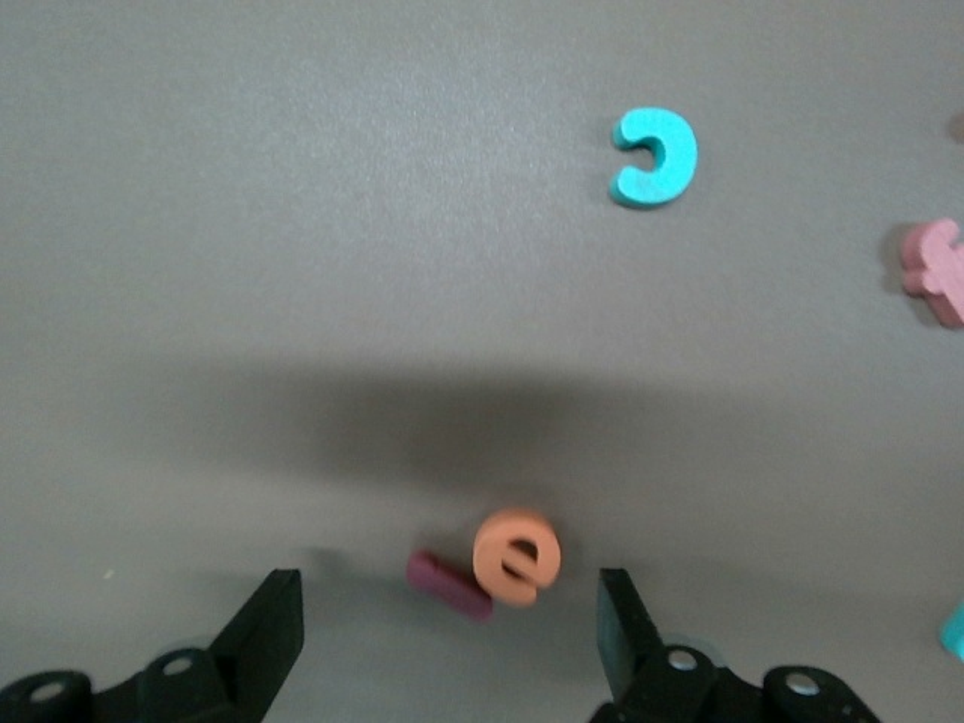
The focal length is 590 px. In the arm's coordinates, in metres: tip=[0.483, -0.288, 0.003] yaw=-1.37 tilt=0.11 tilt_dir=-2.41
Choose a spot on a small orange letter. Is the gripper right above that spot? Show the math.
Small orange letter: pixel (509, 573)
Going straight down, the gripper lands at: (450, 580)
Gap right in the picture ≈ 0.018 m
Gap up in the picture ≈ 0.002 m
Picture right, in the arm's axes = (cos(yaw), sin(yaw)) = (cos(-1.37), sin(-1.37)) = (0.199, -0.980)
Picture up, in the arm's axes = (-sin(yaw), cos(yaw)) = (0.980, 0.199)
Move = gap right * picture right + gap up * picture up = 0.018 * (0.199, -0.980) + 0.002 * (0.980, 0.199) = (0.006, -0.017) m
Target = tip + move = (0.483, -0.288) + (0.006, -0.017) = (0.489, -0.305) m
Distance to move = sqrt(0.006^2 + (-0.017)^2) = 0.018 m
Lined up (within 0.02 m)? 0.018 < 0.02, so yes
